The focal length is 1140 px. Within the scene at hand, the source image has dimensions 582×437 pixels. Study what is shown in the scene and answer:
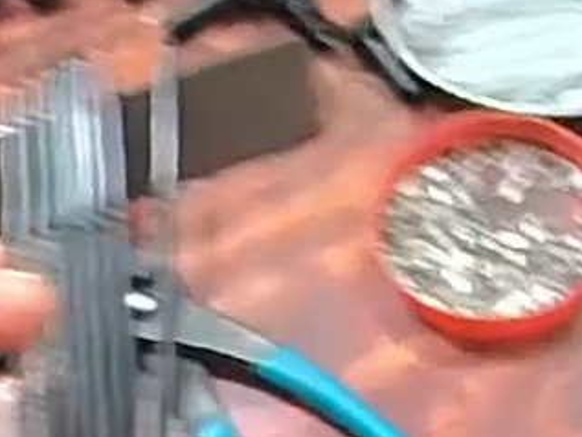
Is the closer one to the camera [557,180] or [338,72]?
[557,180]

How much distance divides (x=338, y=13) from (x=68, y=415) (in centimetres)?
20.1

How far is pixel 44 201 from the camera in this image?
40.0 centimetres

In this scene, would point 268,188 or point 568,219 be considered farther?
point 268,188

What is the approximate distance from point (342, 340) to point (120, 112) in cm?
11.6

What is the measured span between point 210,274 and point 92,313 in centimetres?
4.4

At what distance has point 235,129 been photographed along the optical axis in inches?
16.79

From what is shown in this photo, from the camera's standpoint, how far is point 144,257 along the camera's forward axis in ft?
1.28

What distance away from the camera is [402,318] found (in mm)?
378

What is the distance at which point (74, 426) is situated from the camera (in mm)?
368

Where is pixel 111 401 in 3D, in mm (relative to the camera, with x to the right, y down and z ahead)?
(-56, 58, 370)

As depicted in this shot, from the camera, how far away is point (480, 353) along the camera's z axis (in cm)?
36.6

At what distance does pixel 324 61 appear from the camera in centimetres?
44.5

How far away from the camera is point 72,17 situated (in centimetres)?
48.9

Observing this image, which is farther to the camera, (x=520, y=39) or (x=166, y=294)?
(x=520, y=39)

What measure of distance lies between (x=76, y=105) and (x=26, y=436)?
0.394 ft

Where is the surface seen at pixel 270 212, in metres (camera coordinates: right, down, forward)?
(-0.007, -0.002, 0.414)

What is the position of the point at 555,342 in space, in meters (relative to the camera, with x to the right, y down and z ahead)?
(0.085, 0.040, 0.360)

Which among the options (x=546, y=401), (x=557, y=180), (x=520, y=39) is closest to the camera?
(x=546, y=401)

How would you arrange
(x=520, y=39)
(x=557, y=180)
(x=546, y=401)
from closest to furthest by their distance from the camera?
(x=546, y=401) → (x=557, y=180) → (x=520, y=39)

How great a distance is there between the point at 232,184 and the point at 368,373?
0.10m

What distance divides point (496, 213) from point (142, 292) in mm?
122

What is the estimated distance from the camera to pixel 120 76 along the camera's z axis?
0.43 metres
